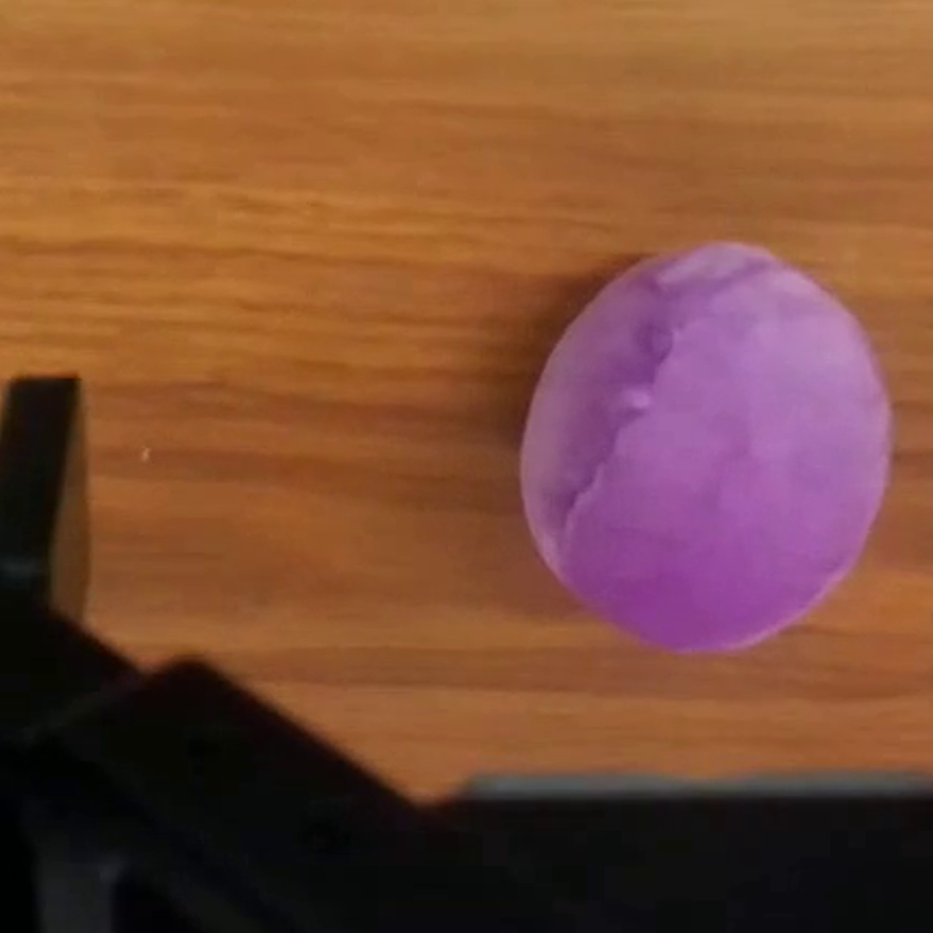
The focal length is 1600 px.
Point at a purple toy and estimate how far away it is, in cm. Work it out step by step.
Pixel: (707, 405)
Edge pixels: (555, 346), (859, 549)
Size in pixels = √((859 − 555)² + (549 − 346)²) = 366 px
Actual size ≈ 5.6 cm
Depth = focal length × actual size ÷ size in pixels = 1600 × 5.6 ÷ 366 = 24.5 cm
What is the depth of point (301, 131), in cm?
30.1
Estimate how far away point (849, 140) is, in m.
0.296
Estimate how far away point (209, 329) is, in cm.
30.7
